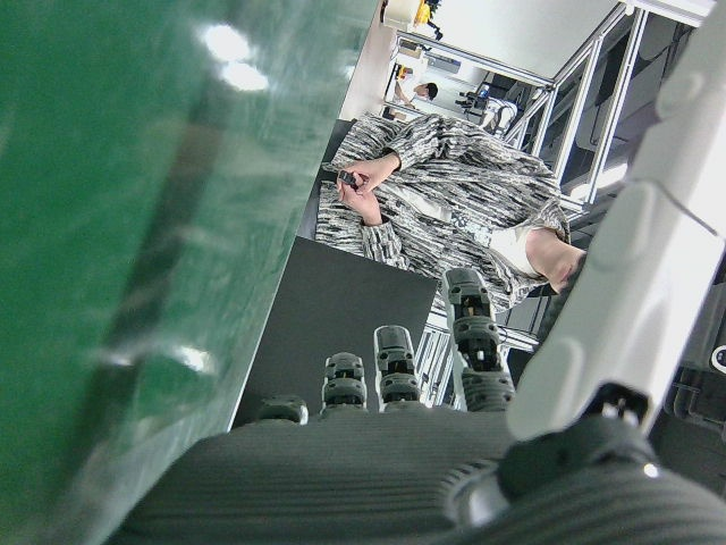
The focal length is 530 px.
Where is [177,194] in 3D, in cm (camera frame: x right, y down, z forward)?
(-4.4, -1.9, 12.3)

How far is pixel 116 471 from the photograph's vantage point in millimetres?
138

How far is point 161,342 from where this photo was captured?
0.467 feet

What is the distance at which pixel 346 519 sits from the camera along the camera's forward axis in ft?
0.268

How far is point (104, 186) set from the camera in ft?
0.303

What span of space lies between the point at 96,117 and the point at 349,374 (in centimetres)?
16.7

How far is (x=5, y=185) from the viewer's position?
2.73 inches

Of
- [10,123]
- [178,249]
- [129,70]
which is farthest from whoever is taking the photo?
[178,249]

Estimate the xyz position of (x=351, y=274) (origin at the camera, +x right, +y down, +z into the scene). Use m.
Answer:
(-0.021, -0.004, 0.810)

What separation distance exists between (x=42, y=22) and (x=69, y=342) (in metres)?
0.055

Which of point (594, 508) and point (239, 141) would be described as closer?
point (594, 508)

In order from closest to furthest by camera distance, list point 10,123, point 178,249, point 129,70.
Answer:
point 10,123 < point 129,70 < point 178,249

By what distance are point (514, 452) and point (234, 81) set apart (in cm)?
10.9

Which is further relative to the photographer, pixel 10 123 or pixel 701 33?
pixel 701 33

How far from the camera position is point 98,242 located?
0.096 metres

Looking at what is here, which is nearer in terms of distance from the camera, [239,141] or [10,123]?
[10,123]

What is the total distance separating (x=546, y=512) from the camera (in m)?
0.070

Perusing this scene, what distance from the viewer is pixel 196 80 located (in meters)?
0.114

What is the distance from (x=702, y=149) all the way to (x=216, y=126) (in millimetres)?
105

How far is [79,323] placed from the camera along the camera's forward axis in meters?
0.098

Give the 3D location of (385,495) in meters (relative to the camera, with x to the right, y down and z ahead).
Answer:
(0.003, 0.035, 0.084)

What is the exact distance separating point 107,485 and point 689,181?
0.144 metres
